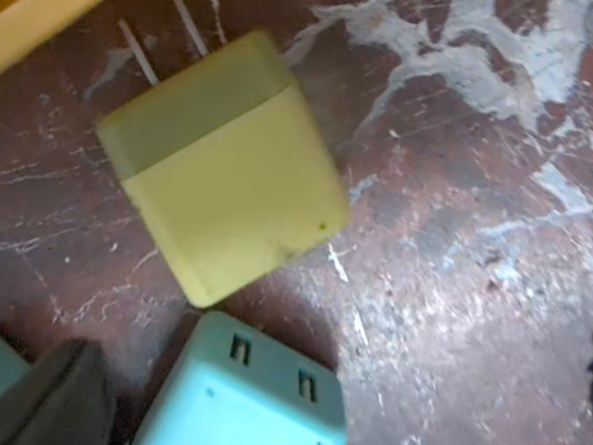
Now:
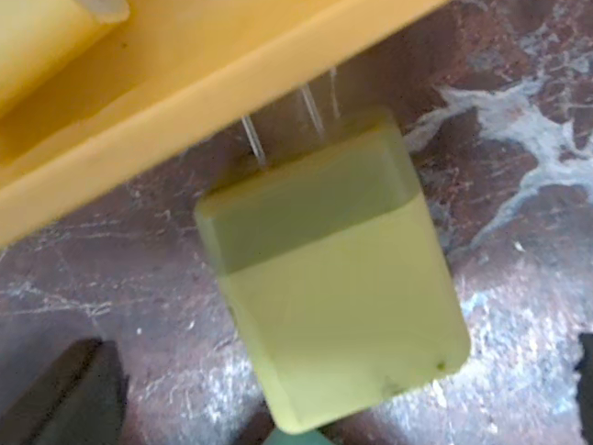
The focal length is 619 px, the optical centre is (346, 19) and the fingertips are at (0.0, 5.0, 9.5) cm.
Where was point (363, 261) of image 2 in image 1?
[246, 147]
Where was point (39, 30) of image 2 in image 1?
out of view
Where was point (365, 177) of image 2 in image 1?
[242, 75]
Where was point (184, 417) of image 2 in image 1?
[118, 330]
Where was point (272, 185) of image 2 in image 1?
[161, 94]
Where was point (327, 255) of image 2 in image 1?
[216, 147]
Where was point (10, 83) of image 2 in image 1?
out of view
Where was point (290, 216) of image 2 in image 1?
[180, 119]
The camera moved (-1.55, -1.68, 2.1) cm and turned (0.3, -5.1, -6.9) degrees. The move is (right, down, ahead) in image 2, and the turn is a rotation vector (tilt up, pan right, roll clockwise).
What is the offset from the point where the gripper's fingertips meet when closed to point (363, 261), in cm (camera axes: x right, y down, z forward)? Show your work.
Same point in image 1: (246, 147)
Lens distortion: small
Without the rotation = (246, 147) rotated by (-0.3, 5.1, 6.9) degrees = (287, 139)
Parallax in y = 139 − 261 = -122 px
Pixels from centre = 139 − 19 = 120 px
Depth = (focal length × move down − pixels from centre × move ahead) ÷ parallax = (619 × (-1.68) − 120 × 2.1) ÷ (-122) = (-1039.92 − 252) ÷ (-122) = -1291.92 ÷ (-122) = 10.6 cm
Right of the camera ≈ 0.3 cm
Down from the camera ≈ 3.9 cm
Offset = (right, down, depth) − fingertips = (0.3, 3.9, 10.6) − (0.0, 5.0, 9.5) = (0.3, -1.1, 1.1) cm
If I closed now, would that point be between the fingertips? maybe
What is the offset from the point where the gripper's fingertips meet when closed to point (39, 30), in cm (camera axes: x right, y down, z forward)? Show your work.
Same point in image 1: out of view, so can't triangulate
Depth by eye ≈ 10.8 cm
Right of the camera = (x − centre x) × depth ÷ focal length = (39 − 346) × 10.8 ÷ 619 = -5.4 cm
Down from the camera = (y − centre y) × depth ÷ focal length = (30 − 19) × 10.8 ÷ 619 = 0.2 cm
Offset = (right, down, depth) − fingertips = (-5.4, 0.2, 10.8) − (0.0, 5.0, 9.5) = (-5.4, -4.8, 1.3) cm
If I closed now, would that point be between the fingertips? no
